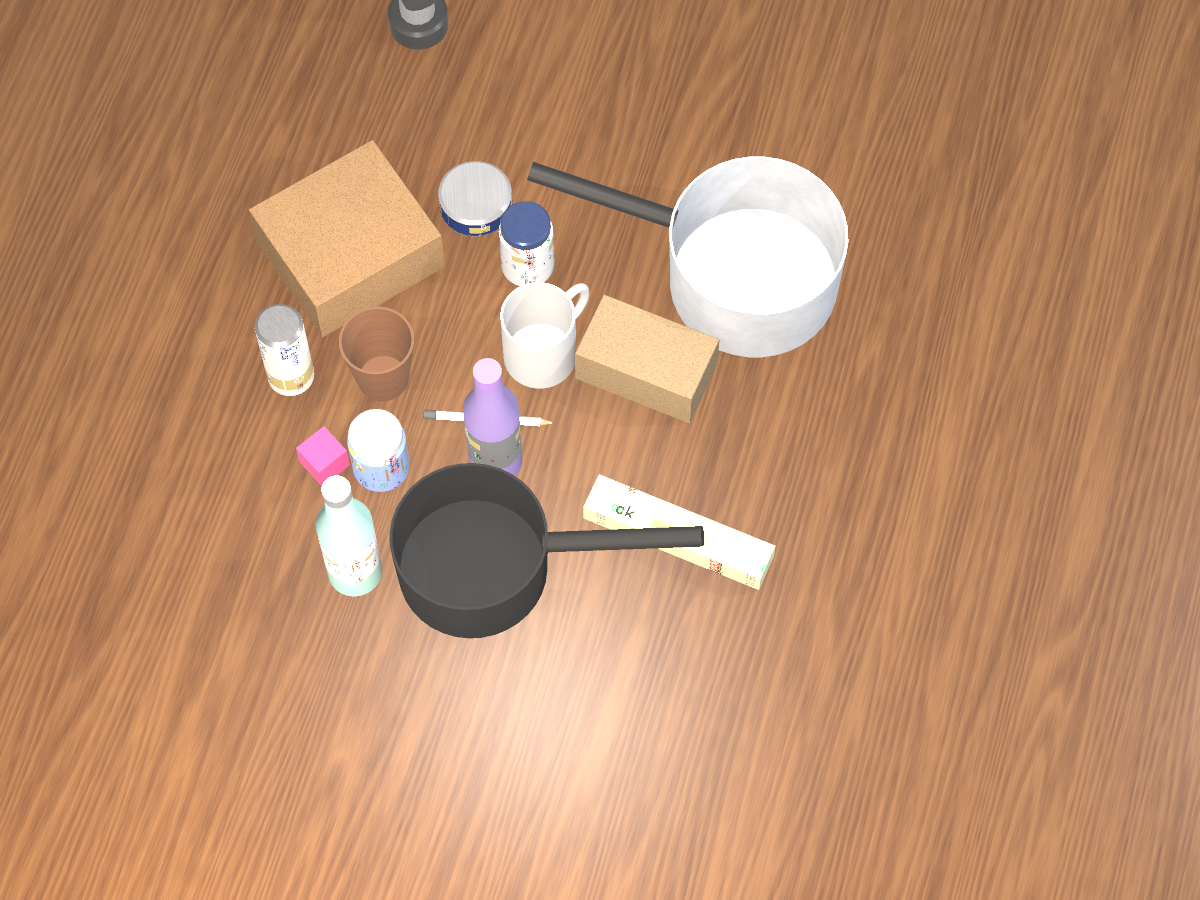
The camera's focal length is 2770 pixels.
the jar at pixel (526, 243) to the bottle at pixel (492, 420) straight line: 0.25 m.
distance between the can at pixel (474, 198) and the cube at pixel (323, 455): 0.36 m.
measured depth of the surface at (832, 404): 3.13 m.
the bottle at pixel (492, 420) depth estimate: 2.95 m.
